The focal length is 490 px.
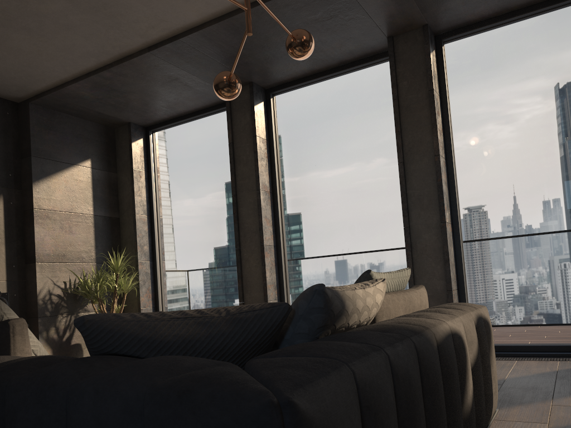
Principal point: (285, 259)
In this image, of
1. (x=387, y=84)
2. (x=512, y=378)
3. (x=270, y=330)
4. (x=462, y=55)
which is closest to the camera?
(x=270, y=330)

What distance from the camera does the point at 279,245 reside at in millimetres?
5490

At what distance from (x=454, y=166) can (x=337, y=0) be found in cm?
179

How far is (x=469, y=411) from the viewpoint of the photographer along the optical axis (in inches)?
66.0

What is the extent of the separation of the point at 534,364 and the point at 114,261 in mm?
4258

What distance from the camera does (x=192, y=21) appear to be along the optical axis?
166 inches

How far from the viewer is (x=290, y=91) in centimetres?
550

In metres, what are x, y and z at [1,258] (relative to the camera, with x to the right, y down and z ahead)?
(-3.05, -0.01, 5.29)

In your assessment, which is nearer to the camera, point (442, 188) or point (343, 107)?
point (442, 188)

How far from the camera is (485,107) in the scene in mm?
4454

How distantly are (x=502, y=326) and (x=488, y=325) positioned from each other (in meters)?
2.37

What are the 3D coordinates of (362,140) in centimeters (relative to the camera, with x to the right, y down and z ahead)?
(79, -122, 506)

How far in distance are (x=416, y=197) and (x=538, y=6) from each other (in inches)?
74.3

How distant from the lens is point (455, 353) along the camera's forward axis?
5.42 feet

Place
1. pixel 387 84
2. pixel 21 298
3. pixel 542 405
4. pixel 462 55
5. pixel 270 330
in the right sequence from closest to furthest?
pixel 270 330 → pixel 542 405 → pixel 462 55 → pixel 387 84 → pixel 21 298

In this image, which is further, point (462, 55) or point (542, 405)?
point (462, 55)

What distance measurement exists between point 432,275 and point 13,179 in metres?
4.60

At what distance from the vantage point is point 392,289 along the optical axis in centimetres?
219

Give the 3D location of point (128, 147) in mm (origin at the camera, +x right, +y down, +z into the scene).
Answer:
(-2045, -1449, 6415)

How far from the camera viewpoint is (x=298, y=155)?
5.43m

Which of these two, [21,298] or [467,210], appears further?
[21,298]

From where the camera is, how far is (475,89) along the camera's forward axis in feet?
14.8

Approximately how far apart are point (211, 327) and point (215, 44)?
3976mm
